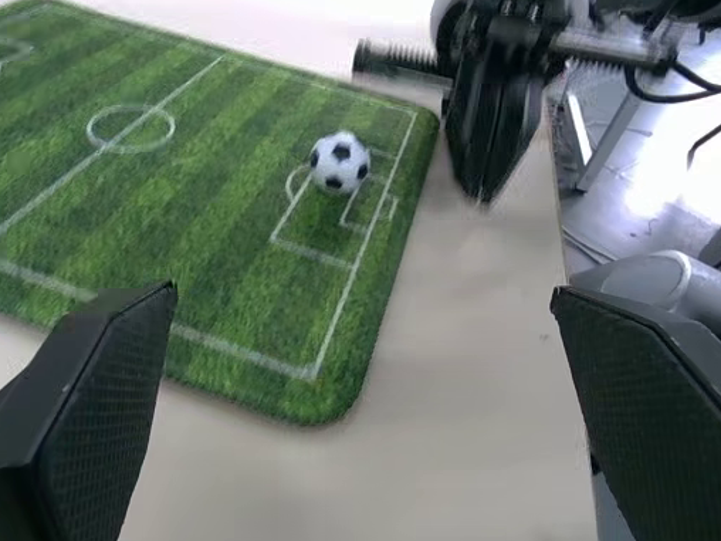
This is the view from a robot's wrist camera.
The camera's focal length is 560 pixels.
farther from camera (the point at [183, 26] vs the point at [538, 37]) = The point at [183, 26].
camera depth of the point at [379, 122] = 275mm.
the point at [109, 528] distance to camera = 71mm.
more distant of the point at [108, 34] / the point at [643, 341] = The point at [108, 34].
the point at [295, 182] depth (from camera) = 224mm.
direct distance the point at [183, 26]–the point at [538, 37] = 210mm.
